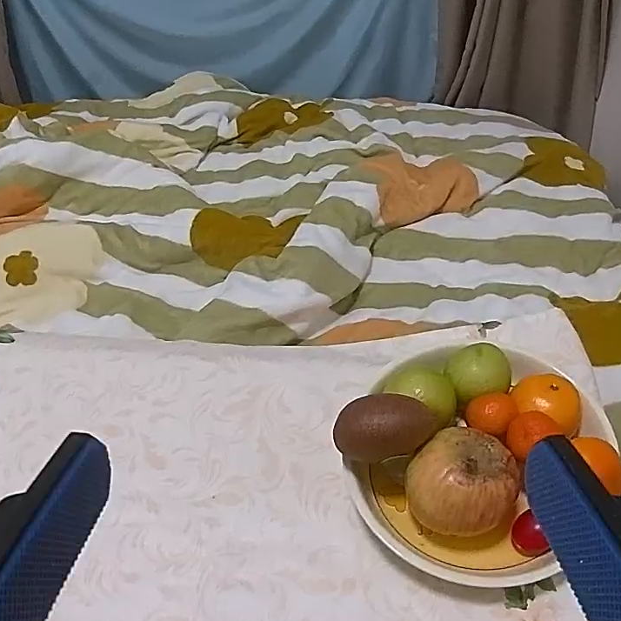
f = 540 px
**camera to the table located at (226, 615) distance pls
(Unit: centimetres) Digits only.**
28.9

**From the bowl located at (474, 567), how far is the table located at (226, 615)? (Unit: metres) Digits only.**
0.160

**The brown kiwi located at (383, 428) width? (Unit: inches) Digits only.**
1.6

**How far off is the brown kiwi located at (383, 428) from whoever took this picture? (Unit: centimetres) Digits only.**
31.0

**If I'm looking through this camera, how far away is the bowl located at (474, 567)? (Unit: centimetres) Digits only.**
30.0

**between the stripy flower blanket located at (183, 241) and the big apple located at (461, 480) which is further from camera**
stripy flower blanket

